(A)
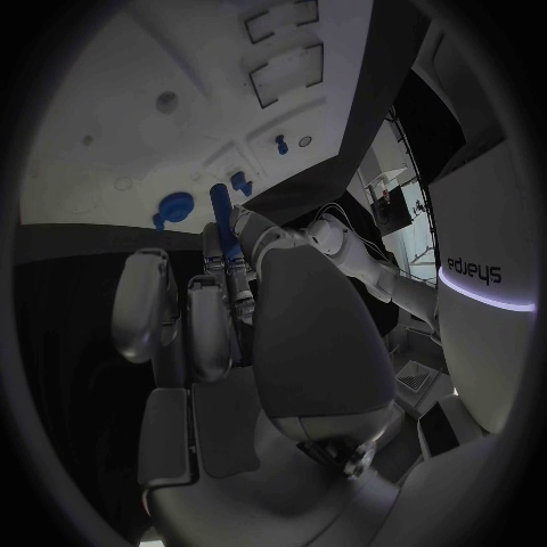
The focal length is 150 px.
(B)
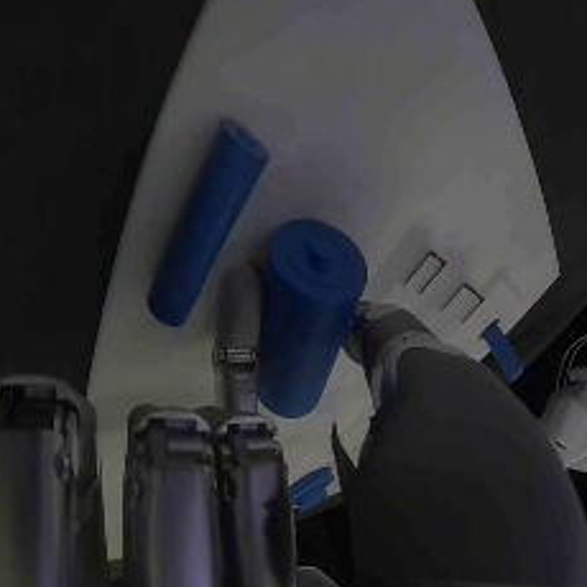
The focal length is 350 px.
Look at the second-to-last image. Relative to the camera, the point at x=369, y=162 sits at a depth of 43.8 inches.
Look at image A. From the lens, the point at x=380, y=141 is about 40.7 inches away.
